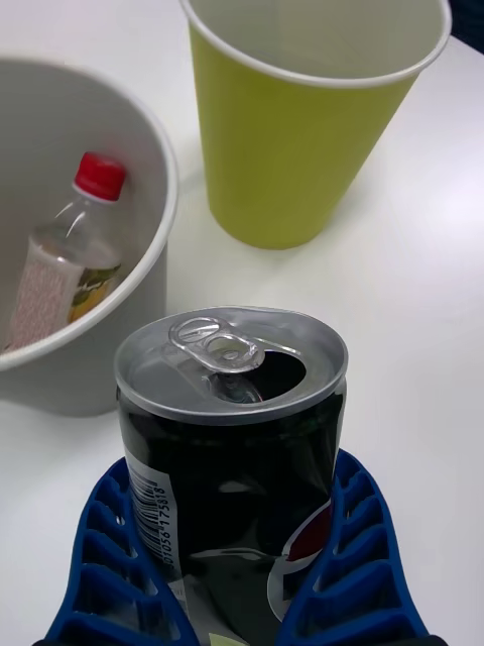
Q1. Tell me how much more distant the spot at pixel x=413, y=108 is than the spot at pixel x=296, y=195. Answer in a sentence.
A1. Subtracting the depth of the spot at pixel x=296, y=195 from that of the spot at pixel x=413, y=108 gives 22.6 cm.

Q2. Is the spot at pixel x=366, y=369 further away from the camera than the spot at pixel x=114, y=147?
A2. yes

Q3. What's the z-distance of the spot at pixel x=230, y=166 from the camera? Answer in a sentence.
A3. From the lens, the spot at pixel x=230, y=166 is about 36.1 cm away.

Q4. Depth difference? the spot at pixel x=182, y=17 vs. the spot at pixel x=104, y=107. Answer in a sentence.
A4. Seen from the camera, the spot at pixel x=182, y=17 lies further off than the spot at pixel x=104, y=107 by about 38.1 cm.

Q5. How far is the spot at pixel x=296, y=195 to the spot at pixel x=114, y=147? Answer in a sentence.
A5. A string stretched from the spot at pixel x=296, y=195 to the spot at pixel x=114, y=147 would measure 17.1 cm.

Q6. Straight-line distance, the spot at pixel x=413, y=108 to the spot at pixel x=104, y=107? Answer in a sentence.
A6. The segment joining the spot at pixel x=413, y=108 and the spot at pixel x=104, y=107 has a length of 52.8 cm.

